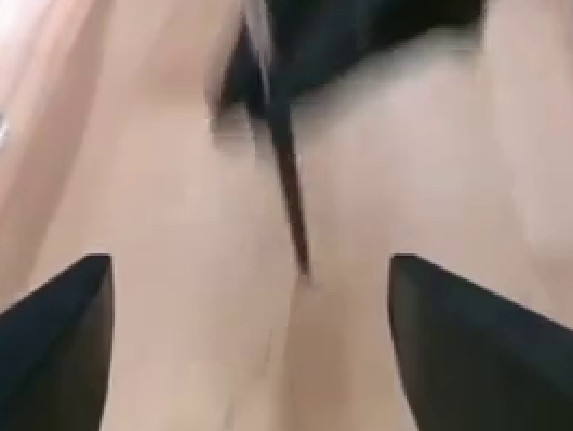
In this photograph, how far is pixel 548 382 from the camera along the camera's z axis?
7.2 cm

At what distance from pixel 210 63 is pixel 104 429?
0.211 metres

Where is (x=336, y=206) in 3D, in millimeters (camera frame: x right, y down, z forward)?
(21, -4, 316)

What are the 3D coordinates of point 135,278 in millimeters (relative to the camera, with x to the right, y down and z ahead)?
(-64, 26, 290)

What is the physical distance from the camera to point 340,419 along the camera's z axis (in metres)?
0.253

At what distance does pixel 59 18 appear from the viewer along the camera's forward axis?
414 millimetres

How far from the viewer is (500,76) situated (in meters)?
0.375

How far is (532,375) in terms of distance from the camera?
2.93 inches

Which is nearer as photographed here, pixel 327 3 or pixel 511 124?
pixel 327 3

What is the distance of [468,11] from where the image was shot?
19.4 cm

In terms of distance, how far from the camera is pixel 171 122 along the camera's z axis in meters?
0.352

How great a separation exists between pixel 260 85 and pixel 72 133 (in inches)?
7.91

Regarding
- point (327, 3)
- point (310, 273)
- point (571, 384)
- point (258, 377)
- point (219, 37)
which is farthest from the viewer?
point (219, 37)

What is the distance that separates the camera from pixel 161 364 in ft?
0.868

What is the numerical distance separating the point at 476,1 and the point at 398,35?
1.06 inches

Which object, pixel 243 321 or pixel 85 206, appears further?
pixel 85 206

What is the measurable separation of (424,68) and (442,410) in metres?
0.310

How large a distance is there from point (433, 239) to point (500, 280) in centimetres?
3.1

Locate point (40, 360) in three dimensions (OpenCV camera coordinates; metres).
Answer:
(-0.025, 0.015, 0.070)

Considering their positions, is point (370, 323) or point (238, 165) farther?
point (238, 165)

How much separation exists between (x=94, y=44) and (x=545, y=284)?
27.0 centimetres

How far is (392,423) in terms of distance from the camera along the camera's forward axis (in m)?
0.253

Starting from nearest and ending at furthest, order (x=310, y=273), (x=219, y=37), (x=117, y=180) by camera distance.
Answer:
(x=310, y=273)
(x=117, y=180)
(x=219, y=37)
